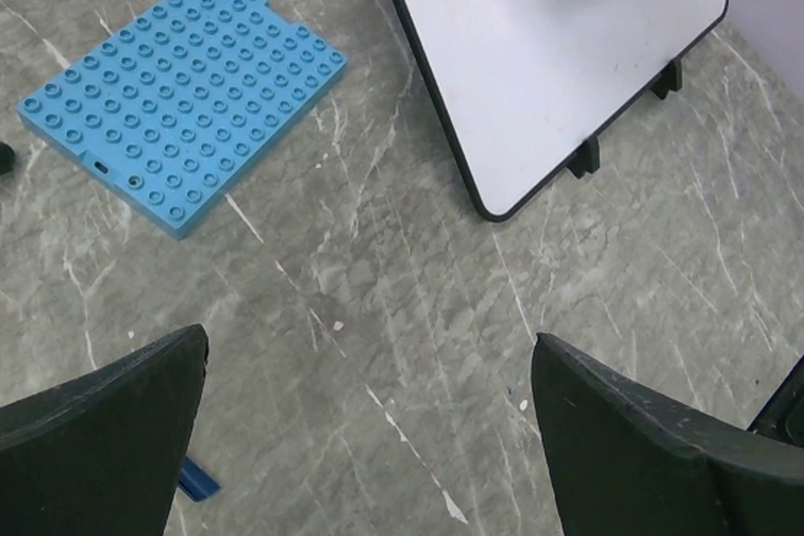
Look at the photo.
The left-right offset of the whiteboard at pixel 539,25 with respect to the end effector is 112 millimetres right.
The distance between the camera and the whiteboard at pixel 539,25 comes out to 417 millimetres.
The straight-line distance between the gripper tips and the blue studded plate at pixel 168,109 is 299 millimetres.
